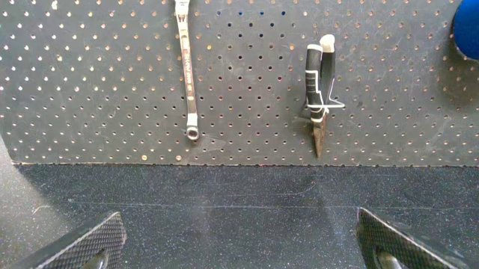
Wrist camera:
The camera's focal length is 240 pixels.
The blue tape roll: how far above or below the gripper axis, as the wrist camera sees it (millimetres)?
60 mm up

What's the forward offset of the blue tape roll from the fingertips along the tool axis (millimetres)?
253 mm

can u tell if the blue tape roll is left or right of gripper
right

